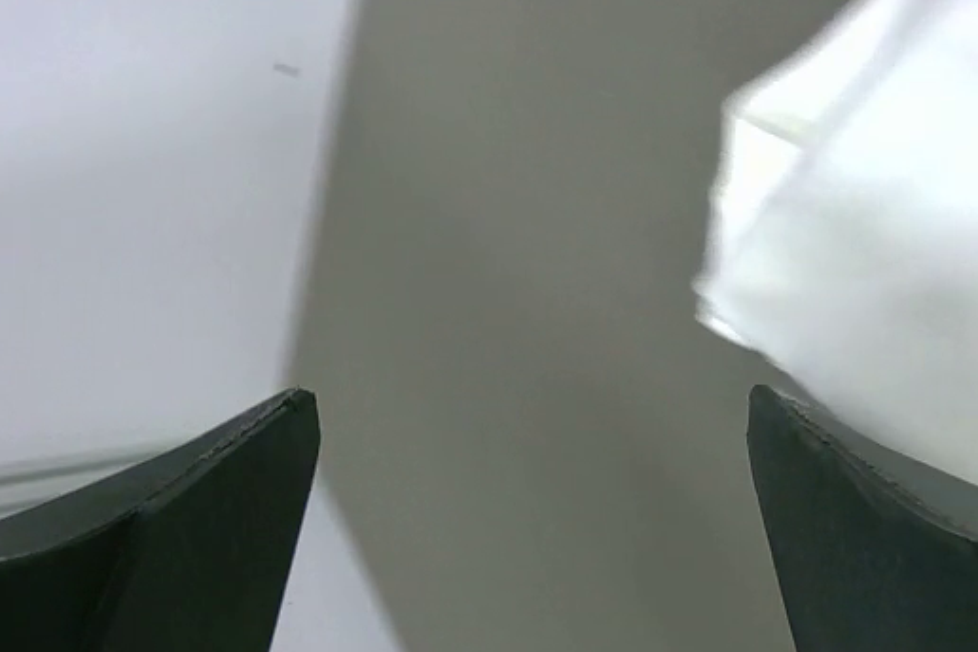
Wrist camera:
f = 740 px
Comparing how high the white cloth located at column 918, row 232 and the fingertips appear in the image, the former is higher.
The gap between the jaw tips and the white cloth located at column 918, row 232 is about 11 cm.
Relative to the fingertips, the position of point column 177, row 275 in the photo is higher.
